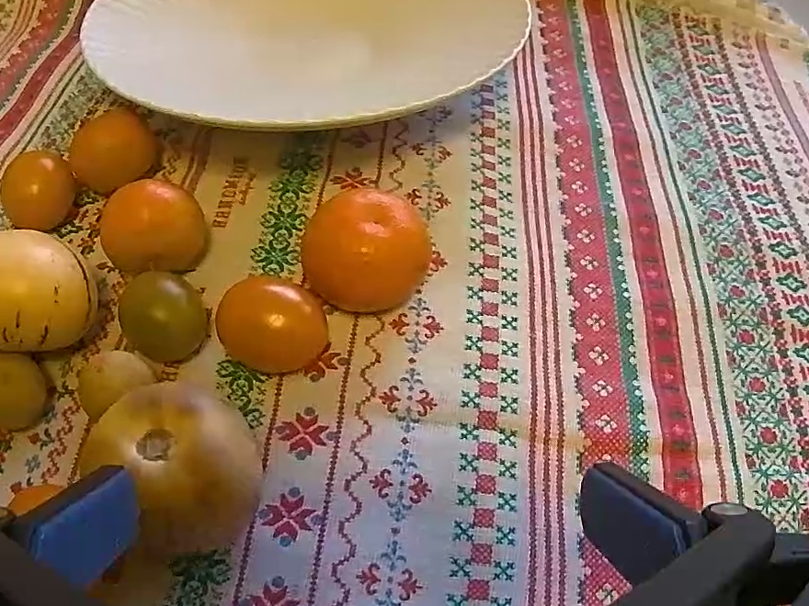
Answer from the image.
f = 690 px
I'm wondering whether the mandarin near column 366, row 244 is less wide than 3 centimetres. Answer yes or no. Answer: no
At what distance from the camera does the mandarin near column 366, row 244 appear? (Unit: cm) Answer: around 22.2 centimetres
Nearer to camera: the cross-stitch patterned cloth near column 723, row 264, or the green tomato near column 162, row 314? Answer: the green tomato
